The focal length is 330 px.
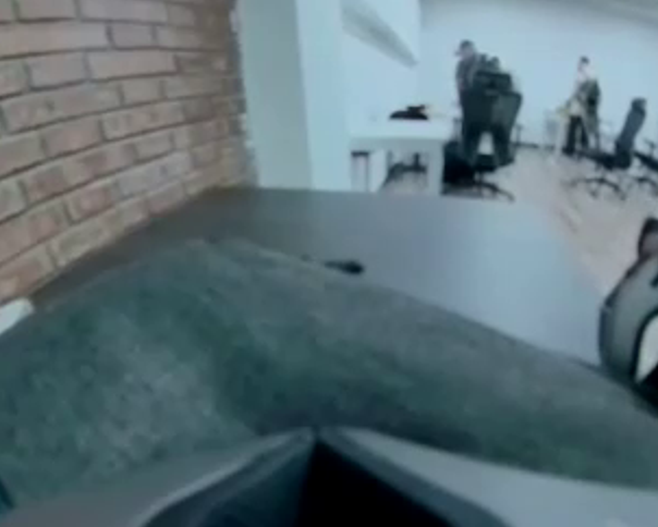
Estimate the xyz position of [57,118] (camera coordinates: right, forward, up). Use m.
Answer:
(-0.447, 0.420, 0.247)

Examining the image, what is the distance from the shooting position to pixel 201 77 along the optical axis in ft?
2.427

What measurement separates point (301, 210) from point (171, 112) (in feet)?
1.275

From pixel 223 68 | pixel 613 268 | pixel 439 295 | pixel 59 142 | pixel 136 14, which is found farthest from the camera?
pixel 613 268

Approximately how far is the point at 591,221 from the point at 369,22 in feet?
8.223

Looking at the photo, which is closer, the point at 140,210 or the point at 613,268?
the point at 140,210

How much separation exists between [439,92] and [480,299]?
17.951 feet

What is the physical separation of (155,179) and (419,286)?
59.4 cm

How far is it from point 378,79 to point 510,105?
108.0 centimetres

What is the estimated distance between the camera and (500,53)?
4.344 meters

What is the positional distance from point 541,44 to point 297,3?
17.828ft

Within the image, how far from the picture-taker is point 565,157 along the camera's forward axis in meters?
4.288

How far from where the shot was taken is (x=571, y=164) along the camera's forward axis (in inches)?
163.43

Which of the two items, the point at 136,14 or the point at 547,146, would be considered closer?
the point at 136,14

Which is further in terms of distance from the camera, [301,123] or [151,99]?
[301,123]

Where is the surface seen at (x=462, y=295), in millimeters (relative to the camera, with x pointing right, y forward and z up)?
(160, 376, -37)

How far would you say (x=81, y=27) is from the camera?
16.33 inches

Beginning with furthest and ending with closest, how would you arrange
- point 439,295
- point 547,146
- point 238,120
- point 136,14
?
point 547,146, point 238,120, point 136,14, point 439,295

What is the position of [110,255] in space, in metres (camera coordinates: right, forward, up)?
(-0.383, 0.505, 0.015)

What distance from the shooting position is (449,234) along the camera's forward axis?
1.719 ft

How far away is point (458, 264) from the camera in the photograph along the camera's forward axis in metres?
0.438

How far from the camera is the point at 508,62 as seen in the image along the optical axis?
4.365 meters

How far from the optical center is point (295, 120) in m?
0.941
